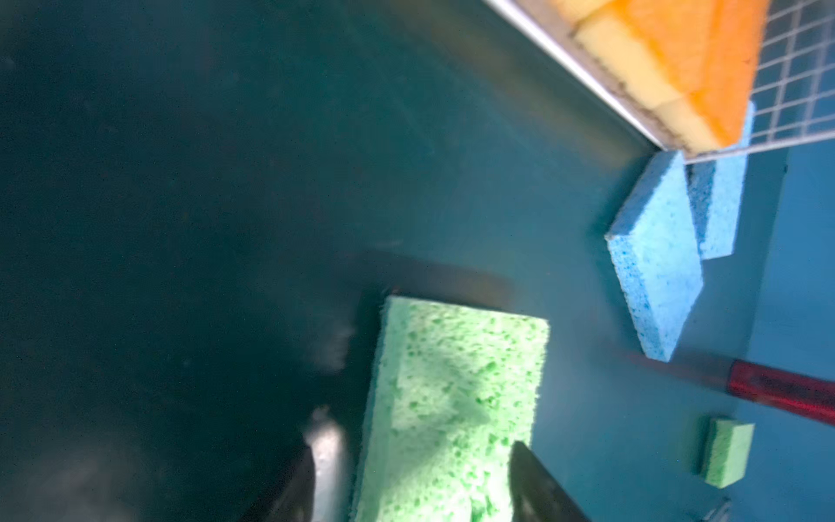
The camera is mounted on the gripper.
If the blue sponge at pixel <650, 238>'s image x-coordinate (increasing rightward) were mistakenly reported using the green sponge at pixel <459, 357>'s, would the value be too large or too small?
too small
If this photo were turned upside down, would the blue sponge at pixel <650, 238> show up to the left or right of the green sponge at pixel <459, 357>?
left
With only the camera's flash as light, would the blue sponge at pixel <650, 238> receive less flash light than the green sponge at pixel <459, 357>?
yes
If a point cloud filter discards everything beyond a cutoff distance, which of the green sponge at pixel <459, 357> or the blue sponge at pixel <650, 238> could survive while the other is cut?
the green sponge
